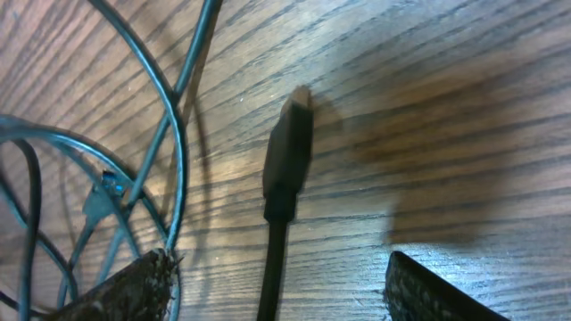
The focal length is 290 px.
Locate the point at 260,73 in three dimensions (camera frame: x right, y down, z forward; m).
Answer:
(-0.008, -0.031, 0.106)

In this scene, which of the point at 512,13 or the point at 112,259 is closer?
the point at 512,13

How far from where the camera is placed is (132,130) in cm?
13.8

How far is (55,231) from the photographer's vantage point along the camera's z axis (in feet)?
0.618

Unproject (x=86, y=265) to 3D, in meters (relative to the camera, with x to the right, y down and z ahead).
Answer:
(-0.128, 0.069, 0.186)

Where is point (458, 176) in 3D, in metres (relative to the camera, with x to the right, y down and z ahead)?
(0.056, 0.005, 0.092)

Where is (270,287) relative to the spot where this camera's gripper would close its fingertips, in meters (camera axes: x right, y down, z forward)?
(-0.003, 0.000, -0.016)

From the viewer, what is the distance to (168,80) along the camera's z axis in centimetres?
12.2

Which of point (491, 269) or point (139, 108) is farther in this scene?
point (139, 108)

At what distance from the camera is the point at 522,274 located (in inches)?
3.66

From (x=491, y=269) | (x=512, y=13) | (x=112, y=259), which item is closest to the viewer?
(x=512, y=13)

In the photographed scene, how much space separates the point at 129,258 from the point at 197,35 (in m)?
0.133

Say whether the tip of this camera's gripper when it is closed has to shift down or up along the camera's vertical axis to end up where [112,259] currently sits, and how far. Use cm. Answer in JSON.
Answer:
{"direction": "down", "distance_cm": 2.6}

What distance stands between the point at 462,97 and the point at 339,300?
9.1 centimetres

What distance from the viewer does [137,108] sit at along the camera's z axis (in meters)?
0.132

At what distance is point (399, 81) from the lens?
9.0 centimetres

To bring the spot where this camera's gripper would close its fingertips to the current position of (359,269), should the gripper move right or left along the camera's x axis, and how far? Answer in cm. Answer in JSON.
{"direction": "right", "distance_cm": 3.1}

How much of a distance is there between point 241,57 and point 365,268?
0.309 ft

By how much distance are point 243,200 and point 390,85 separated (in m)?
0.074

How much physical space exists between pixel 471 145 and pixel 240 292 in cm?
11.8

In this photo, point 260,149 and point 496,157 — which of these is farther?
point 260,149

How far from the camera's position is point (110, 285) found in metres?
0.066

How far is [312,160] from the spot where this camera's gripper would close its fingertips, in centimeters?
3.8

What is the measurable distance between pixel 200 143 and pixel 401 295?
0.308 ft

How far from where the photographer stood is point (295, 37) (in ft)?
0.321

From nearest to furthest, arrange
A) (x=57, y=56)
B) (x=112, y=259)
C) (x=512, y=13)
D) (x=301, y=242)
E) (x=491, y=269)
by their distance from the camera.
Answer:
(x=512, y=13) → (x=491, y=269) → (x=301, y=242) → (x=57, y=56) → (x=112, y=259)

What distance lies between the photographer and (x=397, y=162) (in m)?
0.097
